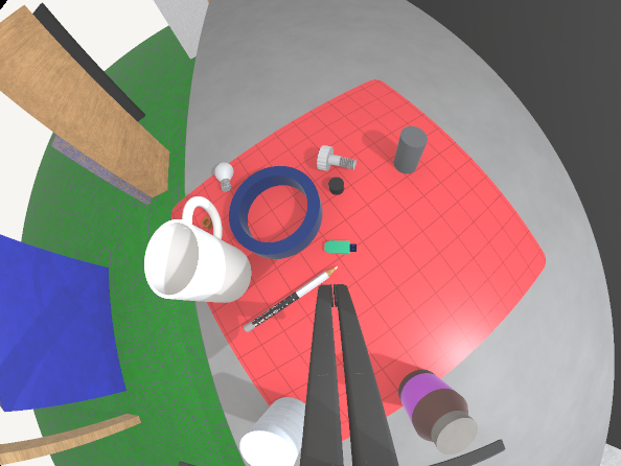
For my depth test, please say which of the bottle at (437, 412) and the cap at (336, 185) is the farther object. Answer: cap
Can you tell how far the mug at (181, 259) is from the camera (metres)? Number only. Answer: 0.23
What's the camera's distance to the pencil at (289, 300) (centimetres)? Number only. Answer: 24
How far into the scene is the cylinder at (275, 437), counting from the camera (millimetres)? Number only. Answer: 136
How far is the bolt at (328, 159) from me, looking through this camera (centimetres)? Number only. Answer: 26
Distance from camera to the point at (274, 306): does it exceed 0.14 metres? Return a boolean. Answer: true
